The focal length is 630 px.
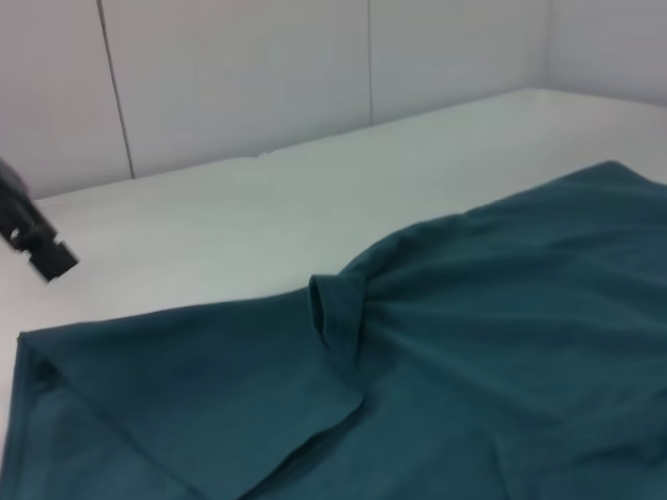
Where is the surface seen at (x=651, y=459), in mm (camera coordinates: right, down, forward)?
(156, 103, 311)

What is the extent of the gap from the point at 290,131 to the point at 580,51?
1.801 ft

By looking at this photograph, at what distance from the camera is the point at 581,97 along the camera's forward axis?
109.0 cm

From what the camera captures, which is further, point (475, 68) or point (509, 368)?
point (475, 68)

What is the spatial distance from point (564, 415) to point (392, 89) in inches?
29.86

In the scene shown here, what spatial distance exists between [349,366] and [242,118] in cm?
57.5

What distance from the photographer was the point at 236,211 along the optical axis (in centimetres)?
68.3

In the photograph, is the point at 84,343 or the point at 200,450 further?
the point at 84,343

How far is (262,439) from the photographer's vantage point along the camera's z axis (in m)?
0.339

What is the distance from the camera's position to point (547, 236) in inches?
22.18

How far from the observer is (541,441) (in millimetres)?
328

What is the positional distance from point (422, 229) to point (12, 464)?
1.198 feet

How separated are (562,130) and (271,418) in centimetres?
70.9

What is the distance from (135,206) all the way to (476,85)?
66.5 centimetres

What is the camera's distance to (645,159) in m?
0.763

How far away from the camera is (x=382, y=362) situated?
1.316ft

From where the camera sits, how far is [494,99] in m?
1.121

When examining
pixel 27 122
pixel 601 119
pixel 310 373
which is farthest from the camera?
pixel 601 119

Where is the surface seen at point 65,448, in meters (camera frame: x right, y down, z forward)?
(-0.144, 0.107, 0.346)

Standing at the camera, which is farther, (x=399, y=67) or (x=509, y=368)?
(x=399, y=67)

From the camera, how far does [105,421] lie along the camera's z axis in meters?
0.363

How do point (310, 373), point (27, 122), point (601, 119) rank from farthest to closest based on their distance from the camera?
point (601, 119) → point (27, 122) → point (310, 373)

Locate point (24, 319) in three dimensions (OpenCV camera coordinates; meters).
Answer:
(-0.238, 0.054, 0.496)
